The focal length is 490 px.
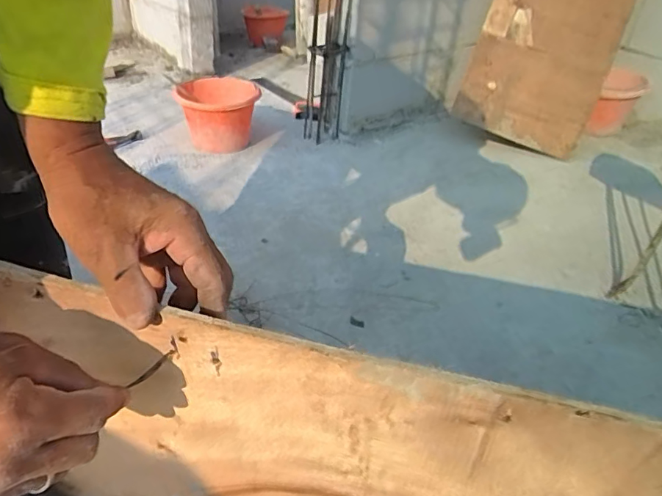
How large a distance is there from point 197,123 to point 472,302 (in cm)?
87.7

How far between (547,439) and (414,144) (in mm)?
1367

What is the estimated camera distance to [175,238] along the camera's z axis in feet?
0.92

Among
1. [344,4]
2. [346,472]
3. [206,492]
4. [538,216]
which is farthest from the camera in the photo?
[344,4]

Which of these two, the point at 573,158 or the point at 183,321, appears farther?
the point at 573,158

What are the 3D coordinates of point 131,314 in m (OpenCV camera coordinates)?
(-0.111, 0.037, 0.264)

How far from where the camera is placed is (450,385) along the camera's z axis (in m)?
0.25

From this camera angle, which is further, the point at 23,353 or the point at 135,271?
the point at 135,271

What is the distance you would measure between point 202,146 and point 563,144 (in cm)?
105.3

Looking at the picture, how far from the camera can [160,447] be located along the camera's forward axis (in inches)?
14.79

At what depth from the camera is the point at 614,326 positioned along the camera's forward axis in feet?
2.87

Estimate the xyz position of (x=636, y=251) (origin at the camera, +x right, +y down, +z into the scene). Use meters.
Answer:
(0.659, 0.010, 1.095)

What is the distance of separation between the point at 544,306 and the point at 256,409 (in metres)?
0.73

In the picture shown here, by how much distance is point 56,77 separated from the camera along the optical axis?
0.855 ft

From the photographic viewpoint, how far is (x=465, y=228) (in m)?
1.17

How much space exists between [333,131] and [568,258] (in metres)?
0.79

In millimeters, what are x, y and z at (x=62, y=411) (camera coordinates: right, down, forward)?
(-127, 77, 219)

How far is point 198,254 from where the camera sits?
0.29 m

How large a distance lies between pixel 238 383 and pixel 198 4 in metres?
1.99

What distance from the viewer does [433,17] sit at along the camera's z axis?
61.94 inches

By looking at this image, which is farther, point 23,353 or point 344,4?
point 344,4

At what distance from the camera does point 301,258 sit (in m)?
1.00

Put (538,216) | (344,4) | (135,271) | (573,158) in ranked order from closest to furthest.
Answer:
(135,271)
(538,216)
(344,4)
(573,158)
